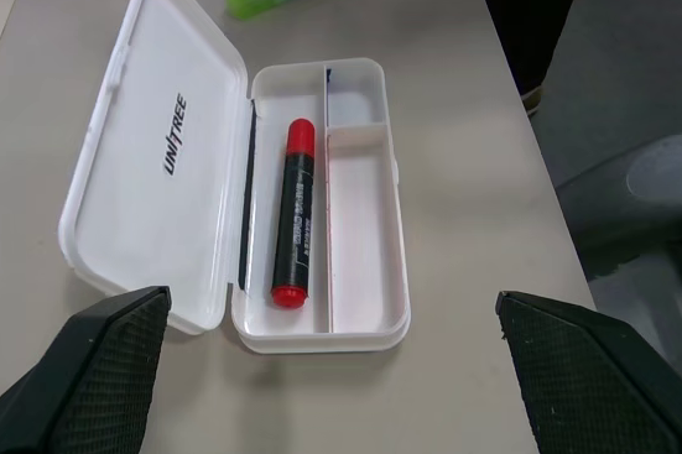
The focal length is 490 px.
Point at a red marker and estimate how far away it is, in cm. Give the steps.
Pixel: (293, 243)
Endpoints: (280, 212), (311, 214)
Size in the image = sqrt((311 - 280)^2 + (214 - 212)^2) = 31 px
Actual size: about 1.7 cm
Depth = focal length * actual size / size in the image = 490 * 1.7 / 31 = 26.9 cm
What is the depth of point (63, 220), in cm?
17.1
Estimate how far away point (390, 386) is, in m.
0.230
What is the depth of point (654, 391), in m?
0.063
